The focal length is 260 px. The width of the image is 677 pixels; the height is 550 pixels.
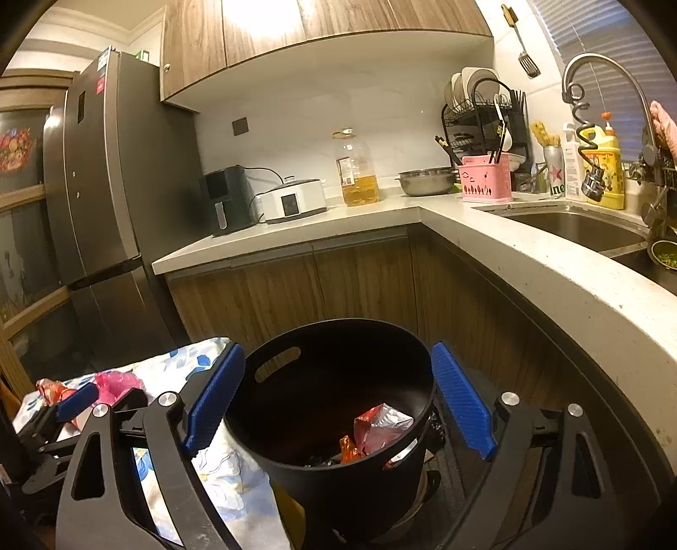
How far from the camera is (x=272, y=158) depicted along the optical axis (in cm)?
120.0

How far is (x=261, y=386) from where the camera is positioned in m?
0.31

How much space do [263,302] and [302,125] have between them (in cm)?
89.5

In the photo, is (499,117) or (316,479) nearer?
(316,479)

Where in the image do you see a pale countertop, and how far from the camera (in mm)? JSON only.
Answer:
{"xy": [381, 220], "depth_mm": 730}

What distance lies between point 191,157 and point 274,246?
0.85m

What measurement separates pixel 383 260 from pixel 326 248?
0.585 feet

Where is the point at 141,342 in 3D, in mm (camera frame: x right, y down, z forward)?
(-802, 267, 825)

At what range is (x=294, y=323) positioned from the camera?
34.59 inches

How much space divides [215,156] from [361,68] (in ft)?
2.98

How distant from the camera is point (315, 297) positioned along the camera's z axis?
2.762 feet

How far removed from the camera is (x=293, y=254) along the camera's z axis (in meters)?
0.80

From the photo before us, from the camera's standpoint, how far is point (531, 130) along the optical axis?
0.58m

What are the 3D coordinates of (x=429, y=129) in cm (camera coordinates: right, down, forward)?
(46.3, -74.8, 110.5)

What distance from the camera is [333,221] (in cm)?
74.2

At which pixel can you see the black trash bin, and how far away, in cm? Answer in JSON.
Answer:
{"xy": [339, 491], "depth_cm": 16.5}

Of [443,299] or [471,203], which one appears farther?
[443,299]

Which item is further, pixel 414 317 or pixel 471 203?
pixel 414 317

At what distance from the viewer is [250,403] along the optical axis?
286 mm
